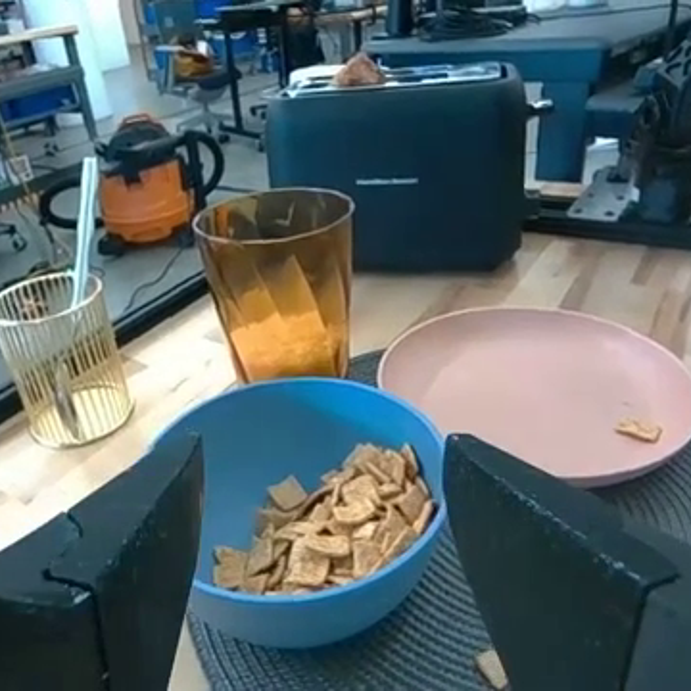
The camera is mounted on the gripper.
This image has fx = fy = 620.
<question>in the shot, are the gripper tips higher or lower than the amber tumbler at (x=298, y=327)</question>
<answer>Lower.</answer>
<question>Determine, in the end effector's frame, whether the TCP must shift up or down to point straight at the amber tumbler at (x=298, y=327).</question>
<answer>Down.</answer>
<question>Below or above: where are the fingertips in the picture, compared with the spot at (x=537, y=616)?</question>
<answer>Above.</answer>
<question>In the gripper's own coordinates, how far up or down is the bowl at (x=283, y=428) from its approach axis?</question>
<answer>Down by 10.9 cm.</answer>
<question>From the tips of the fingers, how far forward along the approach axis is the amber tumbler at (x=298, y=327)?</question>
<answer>23.4 cm.</answer>
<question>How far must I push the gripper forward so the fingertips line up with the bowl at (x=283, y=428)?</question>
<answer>22.6 cm.</answer>
